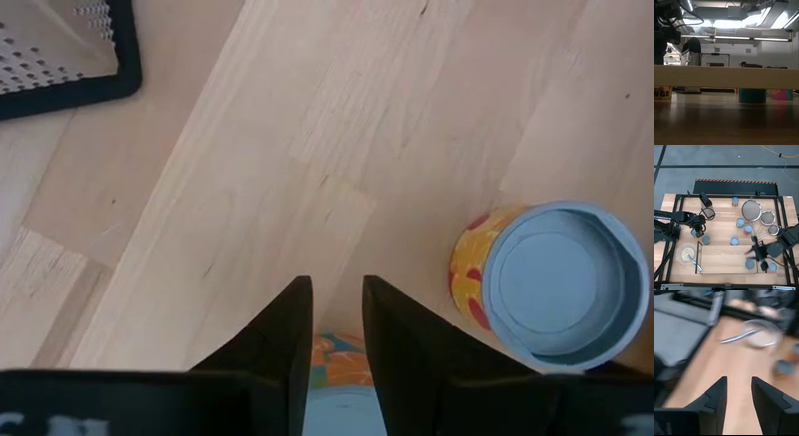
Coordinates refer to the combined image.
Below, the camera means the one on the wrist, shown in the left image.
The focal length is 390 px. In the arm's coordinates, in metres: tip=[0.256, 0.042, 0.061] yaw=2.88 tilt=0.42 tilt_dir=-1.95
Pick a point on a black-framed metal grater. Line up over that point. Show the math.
Black-framed metal grater: pixel (18, 49)
Where the gripper would land: (314, 273)
Error right in the picture: about -0.105 m
Error up in the picture: about 0.080 m
Picture right, in the arm's axes = (cos(yaw), sin(yaw)) = (cos(2.88), sin(2.88)) = (-0.966, 0.259)
Picture up, in the arm's axes = (-sin(yaw), cos(yaw)) = (-0.259, -0.966)
Move = error right * picture right + error up * picture up = -0.105 * (-0.966, 0.259) + 0.080 * (-0.259, -0.966) = (0.081, -0.104) m
New position = tip + move = (0.256, 0.042) + (0.081, -0.104) = (0.337, -0.062) m
Length of the move = sqrt(0.081^2 + (-0.104)^2) = 0.132 m
Already lined up (within 0.02 m)? 0.132 >= 0.02, so no
